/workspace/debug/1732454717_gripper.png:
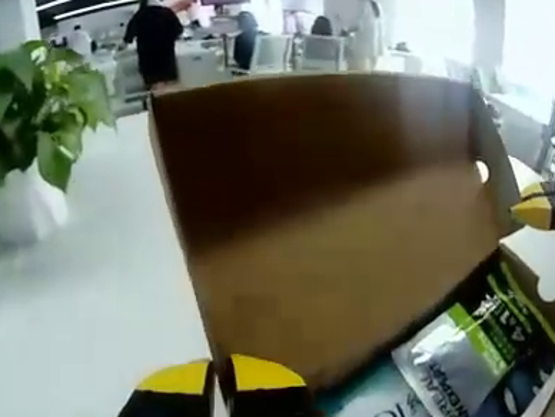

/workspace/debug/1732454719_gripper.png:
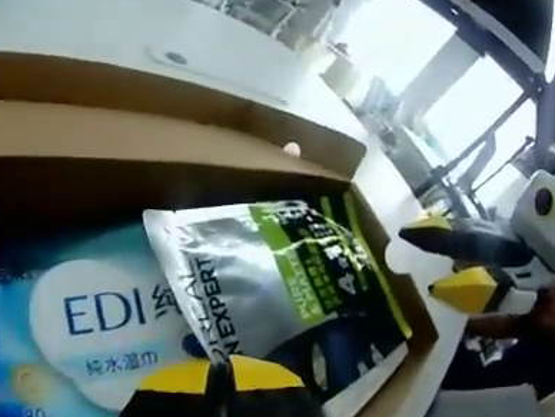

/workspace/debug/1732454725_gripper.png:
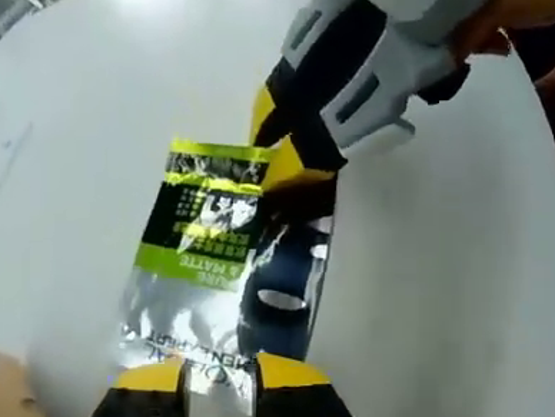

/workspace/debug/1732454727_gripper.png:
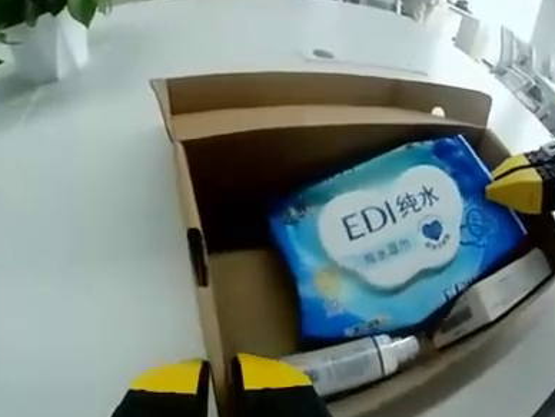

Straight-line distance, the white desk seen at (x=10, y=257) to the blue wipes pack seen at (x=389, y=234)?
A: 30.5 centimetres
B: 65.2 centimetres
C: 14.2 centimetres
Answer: A
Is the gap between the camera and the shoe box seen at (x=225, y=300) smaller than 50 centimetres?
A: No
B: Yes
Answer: B
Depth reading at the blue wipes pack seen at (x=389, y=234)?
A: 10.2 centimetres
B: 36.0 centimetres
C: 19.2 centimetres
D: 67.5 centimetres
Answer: C
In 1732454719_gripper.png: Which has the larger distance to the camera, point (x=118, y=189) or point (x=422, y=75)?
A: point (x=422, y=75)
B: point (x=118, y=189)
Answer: A
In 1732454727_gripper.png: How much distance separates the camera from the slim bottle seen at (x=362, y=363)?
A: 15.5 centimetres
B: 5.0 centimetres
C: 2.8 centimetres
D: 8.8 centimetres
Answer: A
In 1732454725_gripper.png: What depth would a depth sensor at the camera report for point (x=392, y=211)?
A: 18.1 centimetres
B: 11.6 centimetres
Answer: A
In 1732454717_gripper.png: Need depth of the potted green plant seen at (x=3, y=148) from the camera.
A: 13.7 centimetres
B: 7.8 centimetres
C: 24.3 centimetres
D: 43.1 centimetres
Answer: C
